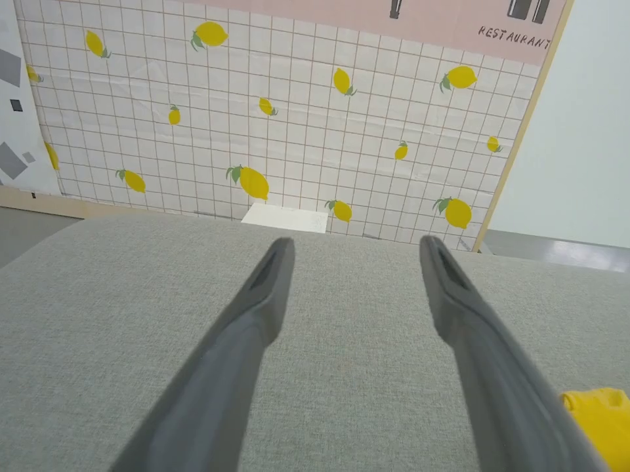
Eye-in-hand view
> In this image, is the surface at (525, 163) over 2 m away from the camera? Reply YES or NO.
NO
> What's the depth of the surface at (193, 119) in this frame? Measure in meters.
0.839 m
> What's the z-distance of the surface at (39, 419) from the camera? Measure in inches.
7.9 in
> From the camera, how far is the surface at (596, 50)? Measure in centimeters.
77.3 cm
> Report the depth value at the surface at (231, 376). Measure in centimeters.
6.9 cm
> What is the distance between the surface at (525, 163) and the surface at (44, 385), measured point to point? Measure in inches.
46.0 in
